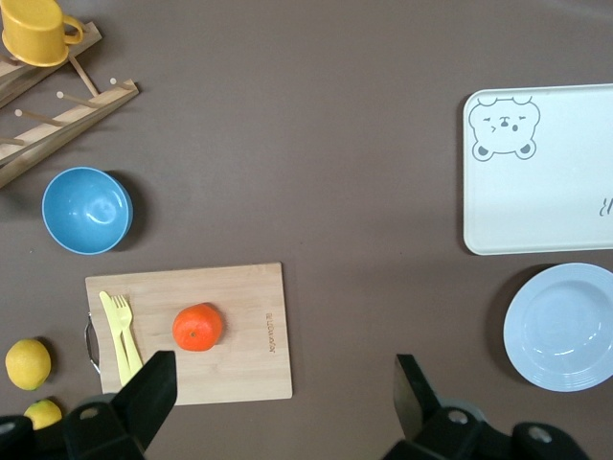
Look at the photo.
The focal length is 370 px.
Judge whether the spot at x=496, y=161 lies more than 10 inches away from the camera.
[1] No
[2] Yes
[2]
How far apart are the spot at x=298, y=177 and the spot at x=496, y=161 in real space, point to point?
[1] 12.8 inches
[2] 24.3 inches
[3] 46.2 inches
[1]
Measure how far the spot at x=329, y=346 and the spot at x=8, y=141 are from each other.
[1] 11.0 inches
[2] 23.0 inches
[2]
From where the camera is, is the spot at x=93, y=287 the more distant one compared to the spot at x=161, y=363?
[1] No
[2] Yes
[2]
